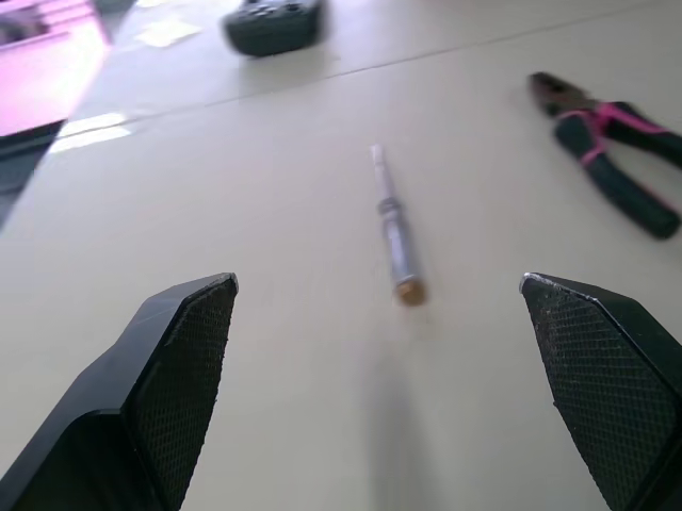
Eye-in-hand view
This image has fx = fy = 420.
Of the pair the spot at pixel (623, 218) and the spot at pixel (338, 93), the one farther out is the spot at pixel (338, 93).
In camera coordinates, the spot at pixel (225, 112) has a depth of 36 cm.
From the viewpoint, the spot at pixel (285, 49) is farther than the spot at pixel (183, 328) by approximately 35 cm.
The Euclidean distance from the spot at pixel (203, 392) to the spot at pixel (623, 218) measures 22 cm.
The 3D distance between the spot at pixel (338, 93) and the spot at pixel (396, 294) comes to 21 cm.
